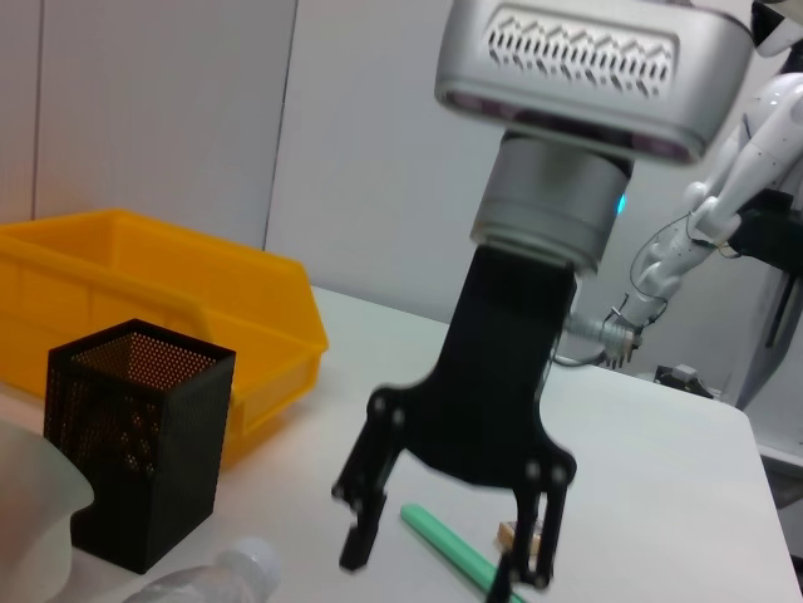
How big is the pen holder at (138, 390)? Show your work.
Actual size ≈ 13.4 cm
Opposite edges: (112, 562), (147, 323)
Size in pixels = √((147 - 112)² + (562 - 323)²) = 242 px
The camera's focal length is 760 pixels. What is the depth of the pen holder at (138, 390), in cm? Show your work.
Distance = focal length · actual size / size in pixels = 760 · 13.4 / 242 = 42.1 cm
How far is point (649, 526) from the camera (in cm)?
56.7
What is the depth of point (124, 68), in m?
0.643
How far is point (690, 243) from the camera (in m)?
2.062
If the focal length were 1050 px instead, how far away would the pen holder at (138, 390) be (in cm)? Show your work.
Distance = focal length · actual size / size in pixels = 1050 · 13.4 / 242 = 58.1 cm
